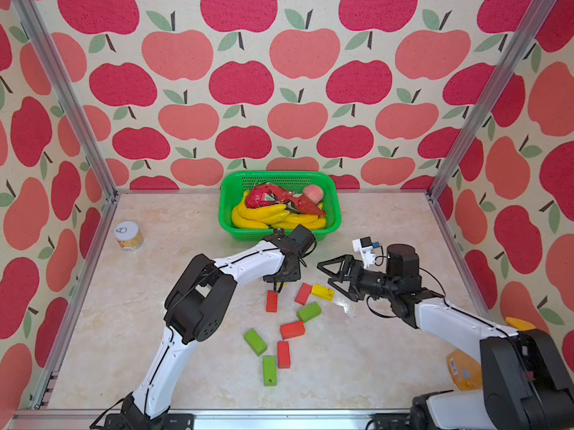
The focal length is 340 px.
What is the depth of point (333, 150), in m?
1.152
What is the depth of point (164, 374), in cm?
61.4
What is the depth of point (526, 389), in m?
0.435
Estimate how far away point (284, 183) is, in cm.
118.3
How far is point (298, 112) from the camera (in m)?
1.042
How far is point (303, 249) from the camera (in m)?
0.833
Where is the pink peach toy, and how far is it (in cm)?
(315, 192), 113.8 cm
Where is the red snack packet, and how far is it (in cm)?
(260, 195), 110.4 cm
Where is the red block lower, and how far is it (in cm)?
(283, 347), 86.3 cm
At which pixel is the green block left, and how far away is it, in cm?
(253, 338), 87.9 cm
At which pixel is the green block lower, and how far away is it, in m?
(269, 371), 0.826 m
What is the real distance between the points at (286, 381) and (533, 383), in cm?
50.3
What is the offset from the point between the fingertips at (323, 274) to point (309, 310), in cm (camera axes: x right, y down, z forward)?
-2.5, 10.8, 6.4
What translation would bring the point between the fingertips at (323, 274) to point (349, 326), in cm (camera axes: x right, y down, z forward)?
8.1, 14.9, 5.5
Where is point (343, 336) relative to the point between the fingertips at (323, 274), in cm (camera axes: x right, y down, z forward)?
6.2, 17.1, 3.9
